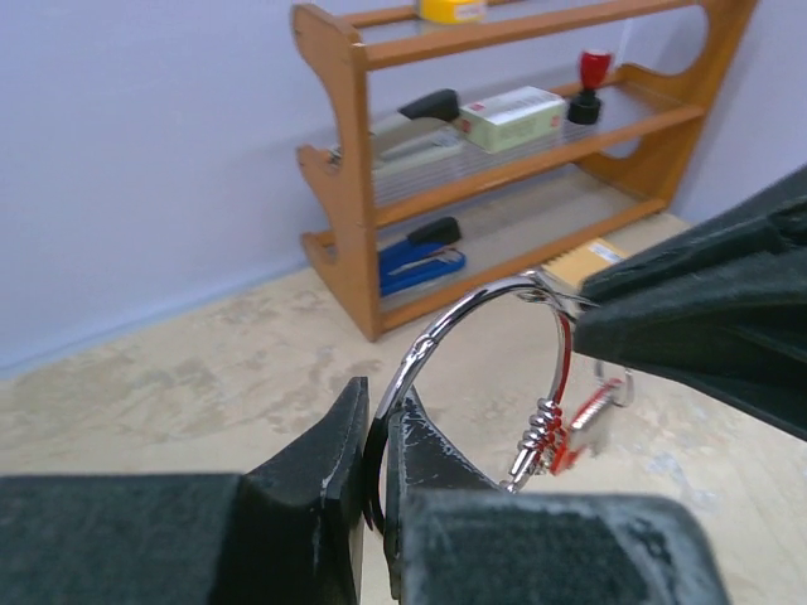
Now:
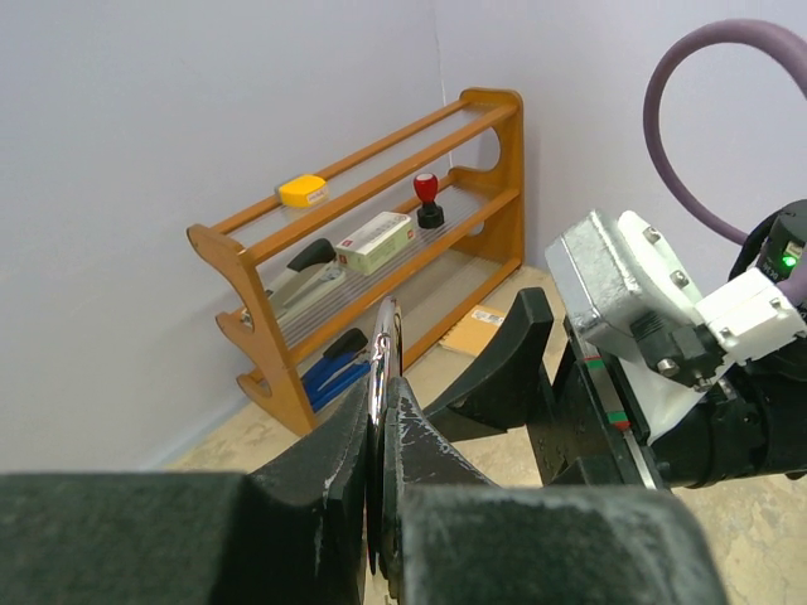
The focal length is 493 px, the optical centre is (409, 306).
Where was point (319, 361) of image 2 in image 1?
[401, 241]
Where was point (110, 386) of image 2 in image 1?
[162, 195]
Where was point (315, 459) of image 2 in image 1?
on the gripper
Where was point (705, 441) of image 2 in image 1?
moved
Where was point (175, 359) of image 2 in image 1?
[241, 190]
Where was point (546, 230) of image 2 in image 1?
[712, 173]
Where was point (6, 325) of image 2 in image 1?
[59, 77]
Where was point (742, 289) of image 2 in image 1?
moved
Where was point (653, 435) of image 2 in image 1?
out of view
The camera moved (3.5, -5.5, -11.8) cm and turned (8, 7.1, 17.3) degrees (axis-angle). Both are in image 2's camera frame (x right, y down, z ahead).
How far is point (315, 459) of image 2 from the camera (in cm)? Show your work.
Same point in image 1: it moves with the camera, so can't triangulate
Estimated depth ≈ 8.5 cm
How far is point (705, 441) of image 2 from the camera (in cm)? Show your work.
Same point in image 1: it moved, so can't triangulate
Estimated depth ≈ 19.6 cm
